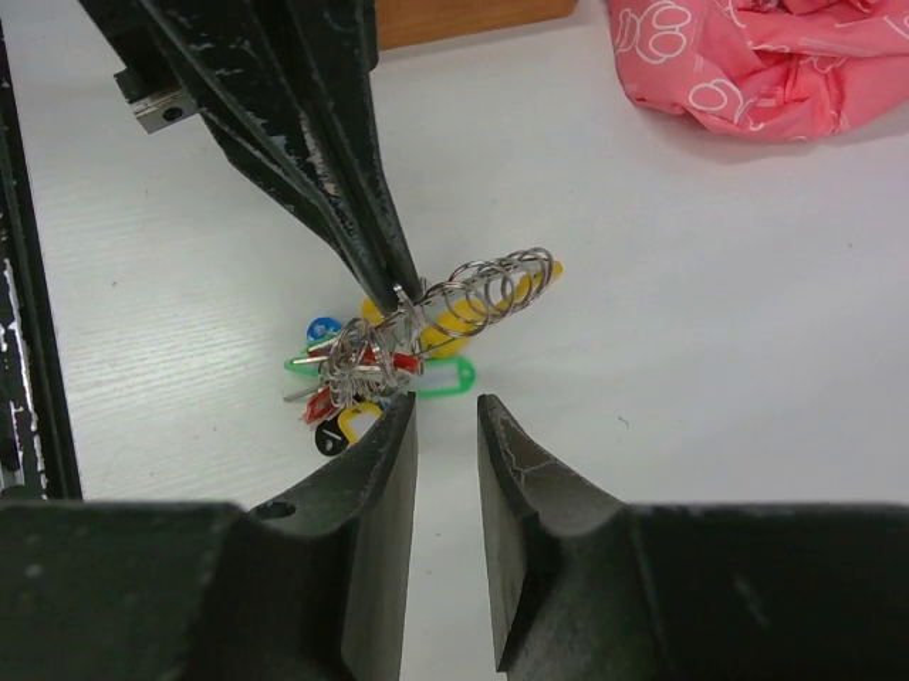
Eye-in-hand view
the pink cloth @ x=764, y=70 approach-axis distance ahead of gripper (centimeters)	34
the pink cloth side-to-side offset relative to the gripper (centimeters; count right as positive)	24
